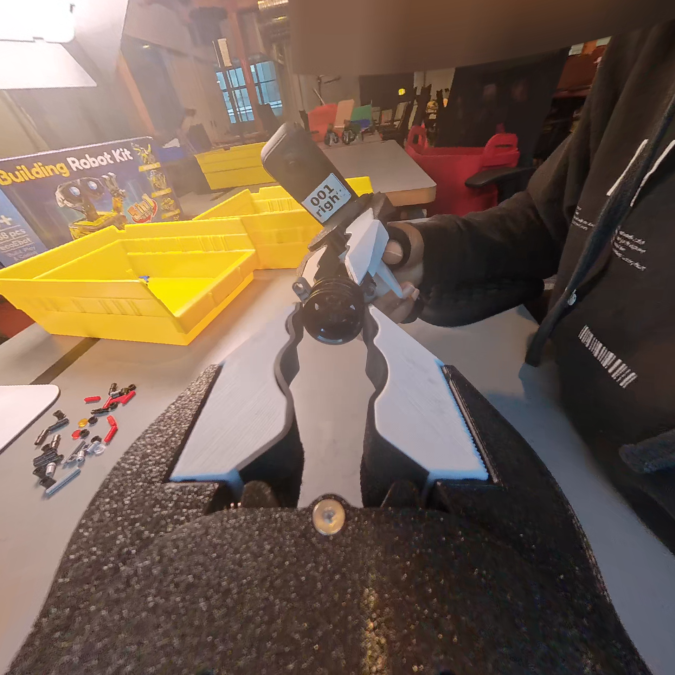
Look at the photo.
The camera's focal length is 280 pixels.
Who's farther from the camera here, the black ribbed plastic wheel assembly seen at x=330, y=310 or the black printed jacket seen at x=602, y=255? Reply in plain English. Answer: Given the black ribbed plastic wheel assembly seen at x=330, y=310 and the black printed jacket seen at x=602, y=255, the farther one from the lens is the black printed jacket.
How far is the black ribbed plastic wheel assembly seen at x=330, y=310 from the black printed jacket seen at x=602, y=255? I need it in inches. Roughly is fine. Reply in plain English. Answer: A string stretched from the black ribbed plastic wheel assembly seen at x=330, y=310 to the black printed jacket seen at x=602, y=255 would measure 8 in.
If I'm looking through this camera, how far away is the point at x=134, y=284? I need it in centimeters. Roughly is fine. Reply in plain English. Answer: From the viewpoint of this photo, the point at x=134, y=284 is 30 cm away.
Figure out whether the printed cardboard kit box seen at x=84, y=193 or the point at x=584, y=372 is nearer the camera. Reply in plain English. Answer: In the depth comparison of the point at x=584, y=372 and the printed cardboard kit box seen at x=84, y=193, the closer one is the point at x=584, y=372.
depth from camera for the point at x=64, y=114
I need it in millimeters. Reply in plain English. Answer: Looking through the camera, the point at x=64, y=114 is about 479 mm away.
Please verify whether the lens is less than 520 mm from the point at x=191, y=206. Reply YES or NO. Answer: NO
